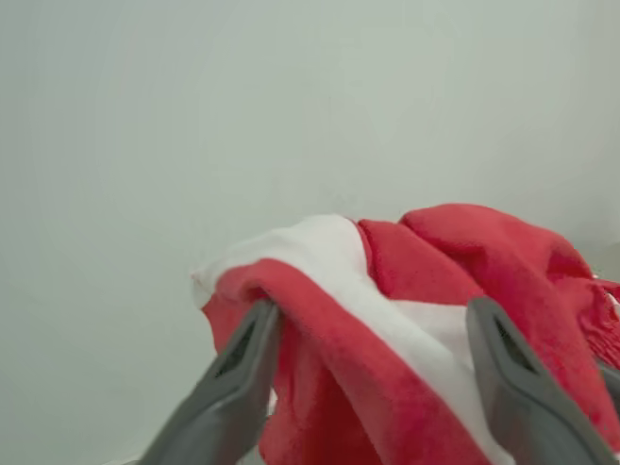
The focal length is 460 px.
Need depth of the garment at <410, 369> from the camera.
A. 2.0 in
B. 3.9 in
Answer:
B
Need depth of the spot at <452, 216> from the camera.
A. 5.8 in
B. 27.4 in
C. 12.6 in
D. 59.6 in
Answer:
A
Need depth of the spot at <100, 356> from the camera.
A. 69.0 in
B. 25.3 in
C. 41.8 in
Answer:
B
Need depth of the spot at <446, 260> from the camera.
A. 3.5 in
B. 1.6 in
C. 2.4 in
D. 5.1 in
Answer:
D
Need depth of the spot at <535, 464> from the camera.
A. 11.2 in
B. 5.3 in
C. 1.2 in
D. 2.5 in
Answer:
D
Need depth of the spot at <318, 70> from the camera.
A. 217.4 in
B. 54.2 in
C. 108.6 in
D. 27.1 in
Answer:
D
